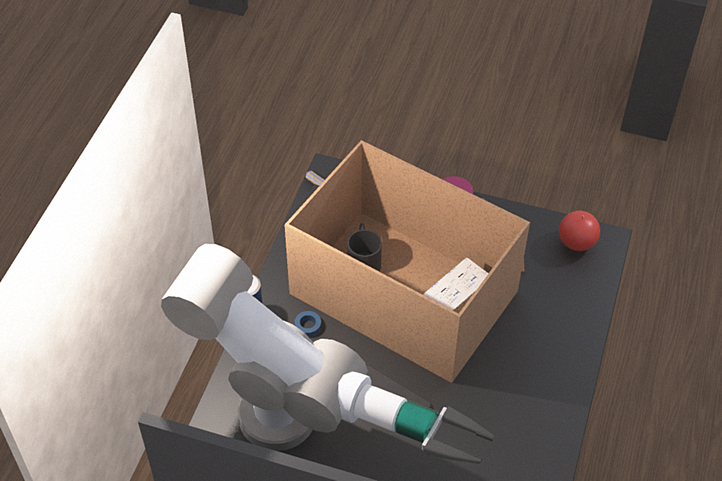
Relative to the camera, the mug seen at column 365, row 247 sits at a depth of 8.1 feet.
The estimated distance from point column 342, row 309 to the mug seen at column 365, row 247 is 0.6 feet.
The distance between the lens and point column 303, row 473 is 6.4 feet.
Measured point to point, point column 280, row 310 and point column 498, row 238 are 1.5 feet apart.
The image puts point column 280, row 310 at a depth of 7.9 feet.
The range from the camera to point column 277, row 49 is 12.6 feet.
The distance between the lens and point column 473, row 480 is 7.1 feet.
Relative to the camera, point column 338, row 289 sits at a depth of 7.6 feet.
